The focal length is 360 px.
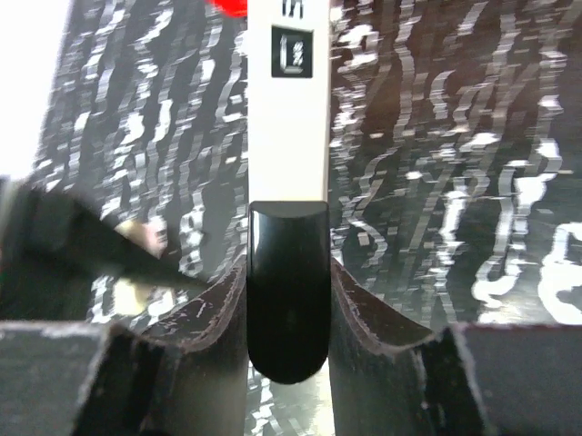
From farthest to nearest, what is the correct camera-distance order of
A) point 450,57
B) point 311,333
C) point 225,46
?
point 225,46 > point 450,57 > point 311,333

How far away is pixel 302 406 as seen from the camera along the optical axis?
304mm

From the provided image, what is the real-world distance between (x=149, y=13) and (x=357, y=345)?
1.814 ft

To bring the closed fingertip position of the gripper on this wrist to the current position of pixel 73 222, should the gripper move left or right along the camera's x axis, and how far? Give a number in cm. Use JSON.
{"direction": "left", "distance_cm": 8.0}

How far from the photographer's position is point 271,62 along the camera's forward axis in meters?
0.122

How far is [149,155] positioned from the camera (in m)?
0.441

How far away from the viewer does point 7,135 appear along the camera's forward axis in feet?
1.853

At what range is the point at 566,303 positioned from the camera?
229 mm

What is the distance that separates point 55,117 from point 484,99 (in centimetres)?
60.4

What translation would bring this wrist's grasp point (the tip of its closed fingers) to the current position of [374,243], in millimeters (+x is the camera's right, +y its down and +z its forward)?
(67, -1, 145)

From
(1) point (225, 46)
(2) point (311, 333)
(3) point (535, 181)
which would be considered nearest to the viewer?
(2) point (311, 333)

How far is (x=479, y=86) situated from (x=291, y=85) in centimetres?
21.4

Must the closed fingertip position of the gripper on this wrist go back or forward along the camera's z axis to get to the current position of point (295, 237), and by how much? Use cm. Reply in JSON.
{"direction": "back", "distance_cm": 3.2}

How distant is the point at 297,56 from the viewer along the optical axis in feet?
0.403

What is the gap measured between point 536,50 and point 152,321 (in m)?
0.435

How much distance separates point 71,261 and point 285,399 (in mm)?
229

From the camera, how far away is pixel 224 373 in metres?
0.088

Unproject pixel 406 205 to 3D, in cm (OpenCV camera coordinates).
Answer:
(8.9, -1.3, 28.6)

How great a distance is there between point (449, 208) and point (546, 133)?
82 mm

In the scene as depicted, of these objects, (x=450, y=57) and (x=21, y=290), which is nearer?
(x=21, y=290)

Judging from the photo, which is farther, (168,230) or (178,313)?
(168,230)

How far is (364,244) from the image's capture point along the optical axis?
298 millimetres

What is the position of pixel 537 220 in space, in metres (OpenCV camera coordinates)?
(0.167, -0.001, 0.242)

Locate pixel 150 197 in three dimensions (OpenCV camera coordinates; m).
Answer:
(-0.174, -0.029, 0.430)

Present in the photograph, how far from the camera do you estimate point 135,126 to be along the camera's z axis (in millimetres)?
462

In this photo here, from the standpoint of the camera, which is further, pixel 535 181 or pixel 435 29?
pixel 435 29

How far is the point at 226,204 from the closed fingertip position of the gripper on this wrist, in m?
0.237
